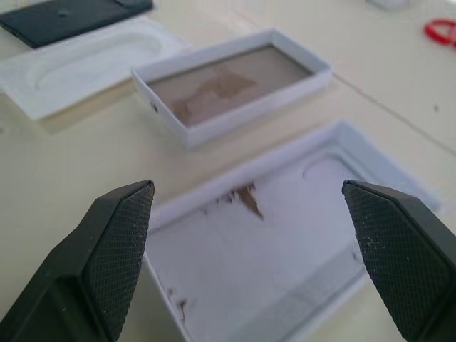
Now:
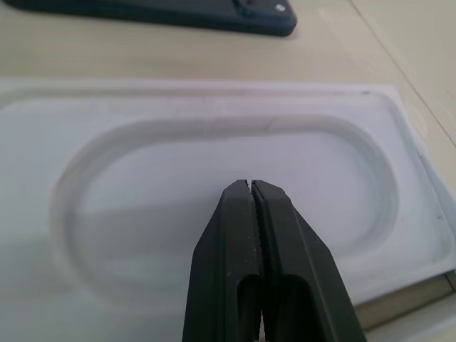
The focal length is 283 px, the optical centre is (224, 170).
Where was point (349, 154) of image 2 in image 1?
[207, 55]
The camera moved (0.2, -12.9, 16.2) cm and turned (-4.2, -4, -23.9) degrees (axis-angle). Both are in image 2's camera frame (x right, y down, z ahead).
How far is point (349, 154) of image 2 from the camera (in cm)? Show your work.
Same point in image 1: (207, 55)
Lens distortion: small
With the camera's turn undone = (207, 55) rotated by (4.2, 4, 23.9) degrees = (280, 37)
Disparity in y = 37 - 154 = -117 px
Pixels from centre = 37 - 170 = -133 px
Depth = (focal length × move down - pixels from centre × move ahead) / disparity = (283 × (-12.9) - (-133) × 16.2) / (-117) = (-3650.7 - (-2154.6)) / (-117) = -1496.1 / (-117) = 12.8 cm
